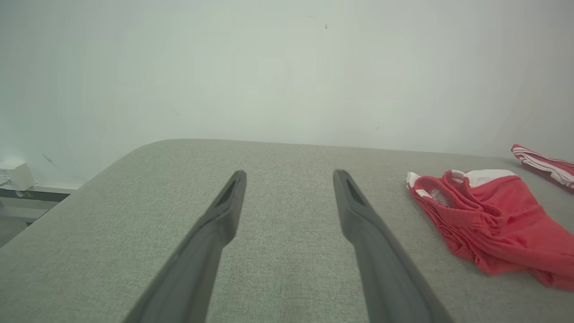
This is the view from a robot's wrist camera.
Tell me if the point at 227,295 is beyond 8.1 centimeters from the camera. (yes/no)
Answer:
Yes.
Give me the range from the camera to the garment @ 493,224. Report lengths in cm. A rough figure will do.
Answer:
21 centimeters.
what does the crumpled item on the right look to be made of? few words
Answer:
soft fabric
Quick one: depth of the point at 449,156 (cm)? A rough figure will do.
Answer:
47 centimeters.
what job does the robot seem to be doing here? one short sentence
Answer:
It looks like it's handling or folding laundry on a table.
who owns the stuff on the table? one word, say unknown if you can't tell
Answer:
Unknown
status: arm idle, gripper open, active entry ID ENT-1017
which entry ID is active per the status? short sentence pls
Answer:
The active entry ID is ENT-1017.
